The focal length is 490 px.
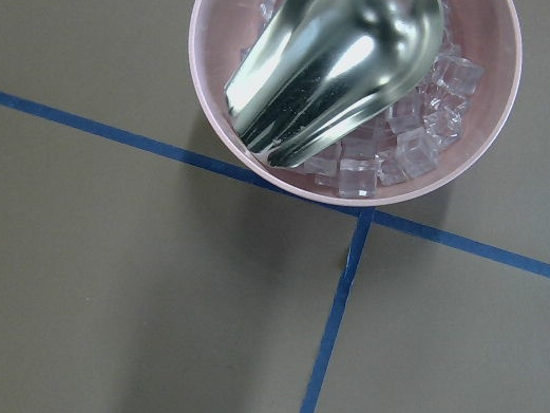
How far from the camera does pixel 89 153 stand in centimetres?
38.6

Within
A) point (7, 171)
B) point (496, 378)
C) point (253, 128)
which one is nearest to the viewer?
point (253, 128)

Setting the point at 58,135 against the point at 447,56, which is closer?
the point at 447,56

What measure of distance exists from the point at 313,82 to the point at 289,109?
22 mm

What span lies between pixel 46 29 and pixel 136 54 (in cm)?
7.6

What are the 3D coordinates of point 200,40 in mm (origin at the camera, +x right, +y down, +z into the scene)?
(-46, -102, 304)

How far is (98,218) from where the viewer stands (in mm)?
378

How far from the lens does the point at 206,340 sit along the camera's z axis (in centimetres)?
36.3

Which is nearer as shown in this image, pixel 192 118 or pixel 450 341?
pixel 450 341

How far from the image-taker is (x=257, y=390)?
357 millimetres

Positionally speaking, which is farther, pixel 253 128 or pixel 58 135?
pixel 58 135

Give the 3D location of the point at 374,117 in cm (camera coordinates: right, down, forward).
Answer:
(6.7, -6.0, 32.9)

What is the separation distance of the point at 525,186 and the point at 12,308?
401 millimetres

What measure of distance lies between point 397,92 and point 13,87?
0.299 m

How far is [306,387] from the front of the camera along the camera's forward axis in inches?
14.01

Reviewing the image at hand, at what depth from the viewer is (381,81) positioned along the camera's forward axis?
0.303 metres

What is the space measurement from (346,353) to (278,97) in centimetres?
19.1

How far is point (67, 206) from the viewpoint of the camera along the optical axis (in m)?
0.380

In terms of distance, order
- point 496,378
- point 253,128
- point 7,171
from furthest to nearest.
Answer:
point 7,171, point 496,378, point 253,128

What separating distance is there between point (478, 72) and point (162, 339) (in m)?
0.295

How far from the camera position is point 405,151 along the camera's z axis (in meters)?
0.327

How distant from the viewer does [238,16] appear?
1.110ft

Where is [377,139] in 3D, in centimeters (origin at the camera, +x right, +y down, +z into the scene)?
(7.0, -4.5, 33.1)
